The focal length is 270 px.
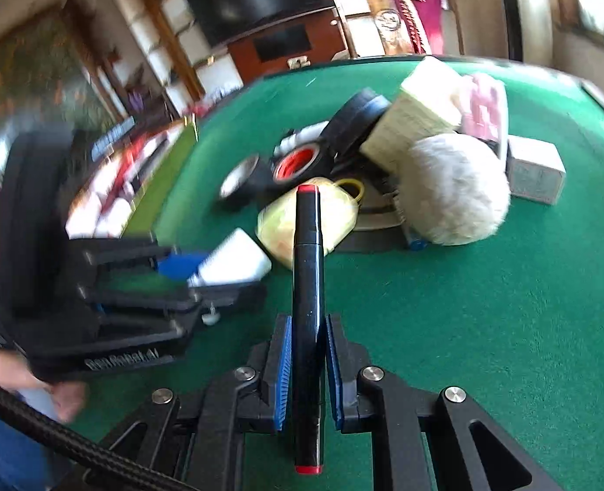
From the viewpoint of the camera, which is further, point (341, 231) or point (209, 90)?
point (209, 90)

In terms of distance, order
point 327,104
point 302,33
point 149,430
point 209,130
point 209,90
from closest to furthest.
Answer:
point 149,430 < point 327,104 < point 209,130 < point 302,33 < point 209,90

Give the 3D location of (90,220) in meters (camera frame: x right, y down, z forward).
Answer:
(-0.316, -0.041, 0.311)

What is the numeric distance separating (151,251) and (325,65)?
58.8 centimetres

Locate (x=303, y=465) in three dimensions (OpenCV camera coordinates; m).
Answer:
(0.000, 0.087, 0.081)

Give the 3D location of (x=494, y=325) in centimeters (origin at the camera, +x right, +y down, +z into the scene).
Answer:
(10.2, 4.2, 11.2)

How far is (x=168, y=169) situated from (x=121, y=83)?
3.247m

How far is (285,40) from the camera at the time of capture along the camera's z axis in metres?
1.751

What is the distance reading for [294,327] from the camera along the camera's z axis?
108 mm

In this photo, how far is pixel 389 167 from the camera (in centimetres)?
19.5

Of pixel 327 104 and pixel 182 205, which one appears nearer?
pixel 182 205

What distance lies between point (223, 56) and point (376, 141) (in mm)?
2631

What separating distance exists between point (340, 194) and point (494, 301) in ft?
0.397

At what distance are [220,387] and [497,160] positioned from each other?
168 millimetres

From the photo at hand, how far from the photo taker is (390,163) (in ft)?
0.630

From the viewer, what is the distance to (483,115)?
13.1 cm

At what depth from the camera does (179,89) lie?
2.337 metres

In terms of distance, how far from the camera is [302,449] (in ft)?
0.269

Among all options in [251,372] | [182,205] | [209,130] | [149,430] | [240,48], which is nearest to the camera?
[149,430]

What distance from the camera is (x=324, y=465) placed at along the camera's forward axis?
96 millimetres

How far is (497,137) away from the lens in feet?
0.436

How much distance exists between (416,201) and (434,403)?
0.107 m

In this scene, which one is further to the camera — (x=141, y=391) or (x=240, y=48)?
(x=240, y=48)
